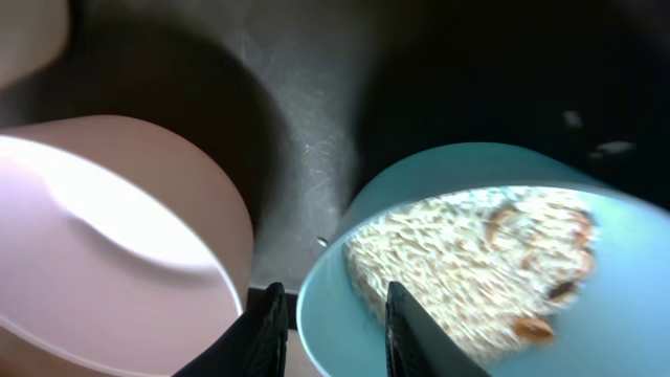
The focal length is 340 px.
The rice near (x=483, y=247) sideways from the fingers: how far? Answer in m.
Right by 0.063 metres
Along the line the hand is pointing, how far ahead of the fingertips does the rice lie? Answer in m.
0.047 metres
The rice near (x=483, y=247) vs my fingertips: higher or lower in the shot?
Higher
